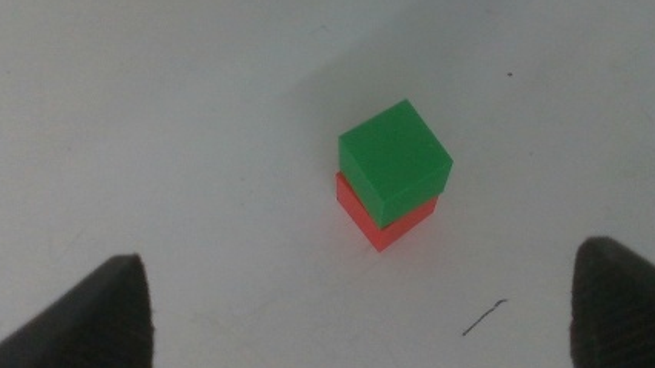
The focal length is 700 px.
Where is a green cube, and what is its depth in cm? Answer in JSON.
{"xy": [394, 159], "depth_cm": 39.7}
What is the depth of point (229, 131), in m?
0.538
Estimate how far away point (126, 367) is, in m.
0.107
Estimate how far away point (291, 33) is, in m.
0.589
